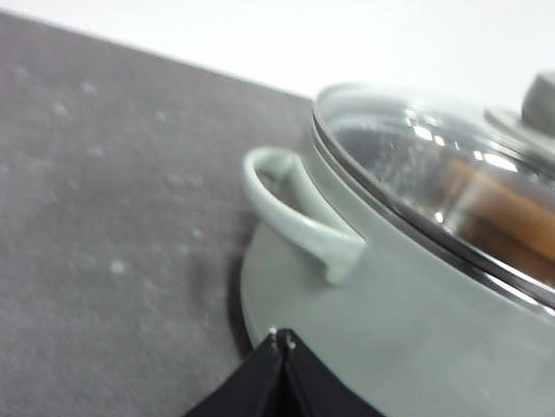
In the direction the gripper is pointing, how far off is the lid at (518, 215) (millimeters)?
about 175 mm
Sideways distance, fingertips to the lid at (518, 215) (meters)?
right by 0.15 m
